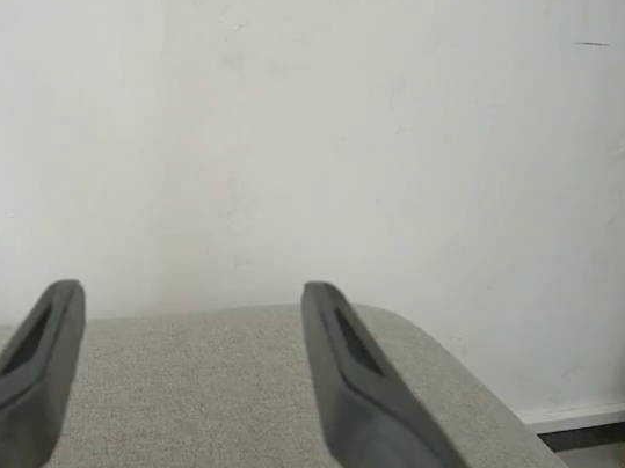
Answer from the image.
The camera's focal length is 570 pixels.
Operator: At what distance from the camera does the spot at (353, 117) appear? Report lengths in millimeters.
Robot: 586 millimeters
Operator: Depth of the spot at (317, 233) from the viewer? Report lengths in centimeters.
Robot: 63.0 centimeters
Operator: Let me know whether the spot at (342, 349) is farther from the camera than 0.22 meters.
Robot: no
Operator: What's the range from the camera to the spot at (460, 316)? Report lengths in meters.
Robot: 0.751 meters
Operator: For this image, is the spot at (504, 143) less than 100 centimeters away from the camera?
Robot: yes
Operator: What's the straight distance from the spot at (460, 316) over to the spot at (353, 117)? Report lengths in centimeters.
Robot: 30.5 centimeters
